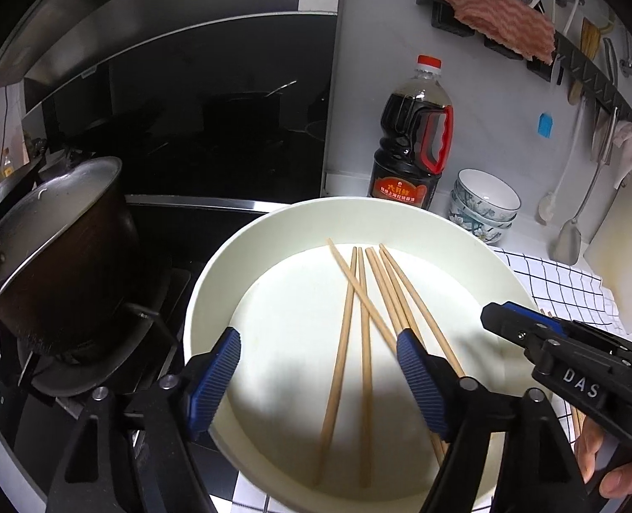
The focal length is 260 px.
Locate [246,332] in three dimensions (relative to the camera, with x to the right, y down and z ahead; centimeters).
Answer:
(-5.8, 6.3, 20.3)

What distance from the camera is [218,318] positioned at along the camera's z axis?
0.189 metres

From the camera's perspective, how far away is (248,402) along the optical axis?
0.158m

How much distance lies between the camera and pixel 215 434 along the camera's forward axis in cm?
9.4

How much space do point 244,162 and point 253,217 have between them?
0.278 ft

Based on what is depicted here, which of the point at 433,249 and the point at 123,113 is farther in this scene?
the point at 123,113

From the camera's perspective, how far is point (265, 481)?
0.083 metres

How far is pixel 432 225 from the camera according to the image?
0.266 m

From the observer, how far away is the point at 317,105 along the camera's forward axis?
0.943ft

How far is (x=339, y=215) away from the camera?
0.275 m

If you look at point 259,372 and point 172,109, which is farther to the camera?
point 172,109

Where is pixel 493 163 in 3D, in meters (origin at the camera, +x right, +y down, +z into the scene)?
(0.320, -0.171, 0.363)

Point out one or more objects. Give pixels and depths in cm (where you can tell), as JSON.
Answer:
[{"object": "metal pot", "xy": [55, 252]}, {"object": "spatula", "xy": [569, 240]}, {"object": "wide white bowl", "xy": [218, 277], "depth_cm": 19.0}]

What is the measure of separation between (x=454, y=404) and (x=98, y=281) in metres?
0.215

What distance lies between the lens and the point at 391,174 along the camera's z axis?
1.036 feet

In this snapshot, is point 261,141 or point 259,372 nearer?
point 259,372

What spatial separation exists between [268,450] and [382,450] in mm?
77

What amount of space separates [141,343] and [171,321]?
48 mm
